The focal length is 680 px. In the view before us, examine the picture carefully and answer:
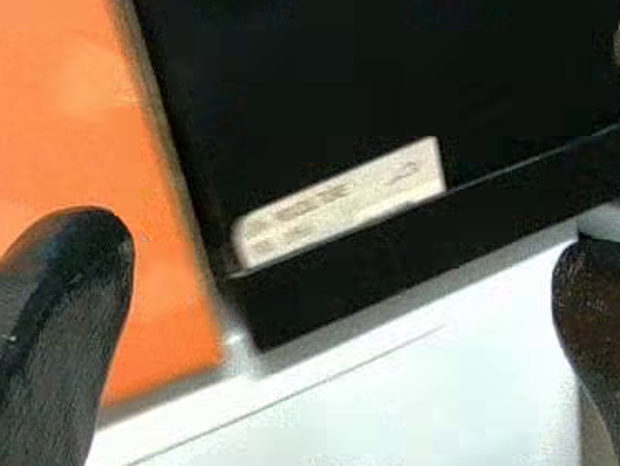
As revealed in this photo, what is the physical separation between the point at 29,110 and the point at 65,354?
0.404 feet

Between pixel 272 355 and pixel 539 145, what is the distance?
0.382 ft

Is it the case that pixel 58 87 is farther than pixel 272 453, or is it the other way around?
pixel 272 453

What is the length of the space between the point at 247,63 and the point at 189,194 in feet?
0.14

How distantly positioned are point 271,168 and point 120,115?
0.150 feet

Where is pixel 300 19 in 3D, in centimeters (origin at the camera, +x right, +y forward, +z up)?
(-0.3, 18.3, 5.8)

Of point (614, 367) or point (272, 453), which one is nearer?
point (614, 367)

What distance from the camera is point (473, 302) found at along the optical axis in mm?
257

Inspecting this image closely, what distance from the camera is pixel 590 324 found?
9.3cm

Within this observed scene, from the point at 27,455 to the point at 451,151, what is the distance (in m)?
0.18

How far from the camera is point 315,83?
0.19 meters

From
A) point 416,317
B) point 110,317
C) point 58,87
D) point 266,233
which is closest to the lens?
point 110,317

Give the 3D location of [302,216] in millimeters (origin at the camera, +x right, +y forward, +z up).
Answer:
(-3, 211, 5)

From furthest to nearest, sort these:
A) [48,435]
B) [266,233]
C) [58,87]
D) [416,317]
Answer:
1. [416,317]
2. [266,233]
3. [58,87]
4. [48,435]

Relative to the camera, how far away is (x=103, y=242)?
8.8cm

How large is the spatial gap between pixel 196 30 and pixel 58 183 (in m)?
0.06

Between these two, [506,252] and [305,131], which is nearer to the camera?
[305,131]

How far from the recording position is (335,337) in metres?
0.24

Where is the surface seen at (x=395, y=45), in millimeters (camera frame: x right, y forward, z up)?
(25, 195, 54)

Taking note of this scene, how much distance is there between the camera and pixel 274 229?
0.21 metres

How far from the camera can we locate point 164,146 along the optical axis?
19.3 centimetres

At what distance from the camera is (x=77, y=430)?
80mm

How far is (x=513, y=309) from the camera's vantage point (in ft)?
0.87
